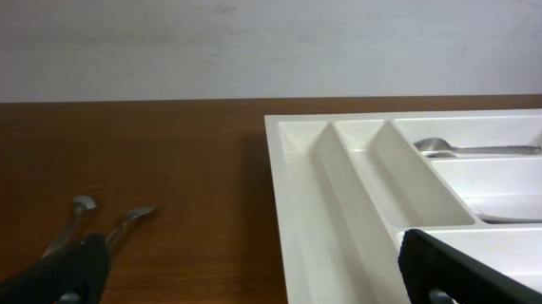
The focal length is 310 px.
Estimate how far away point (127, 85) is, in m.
0.601
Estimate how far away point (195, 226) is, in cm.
32.9
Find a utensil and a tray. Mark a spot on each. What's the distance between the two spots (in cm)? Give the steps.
Utensil: pixel (86, 203), depth ≈ 35.3 cm
Tray: pixel (362, 190), depth ≈ 30.9 cm
Difference in the image plane ≈ 30.3 cm
Depth difference = 35.3 − 30.9 = 4.4 cm
Total distance = √(difference in the image plane² + depth difference²) = √(30.3² + 4.4²) = 30.6 cm
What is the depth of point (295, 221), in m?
0.271
